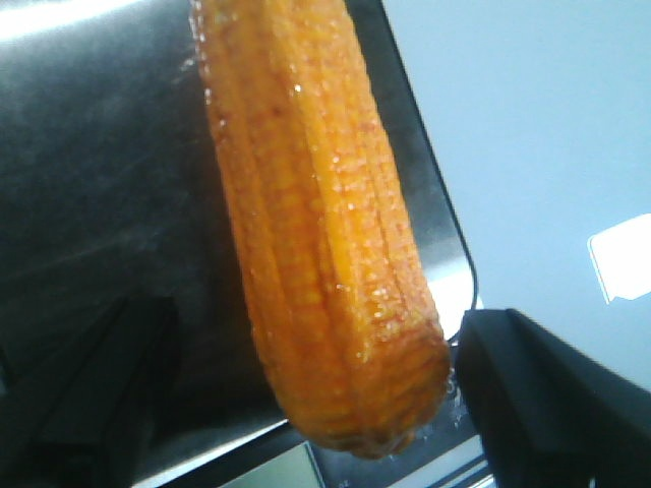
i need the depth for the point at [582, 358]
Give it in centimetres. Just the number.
8.4
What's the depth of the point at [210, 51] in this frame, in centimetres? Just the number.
11.2
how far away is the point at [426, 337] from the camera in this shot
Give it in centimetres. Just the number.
11.1
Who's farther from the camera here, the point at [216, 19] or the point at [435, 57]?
point at [435, 57]
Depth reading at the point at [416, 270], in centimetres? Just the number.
11.7
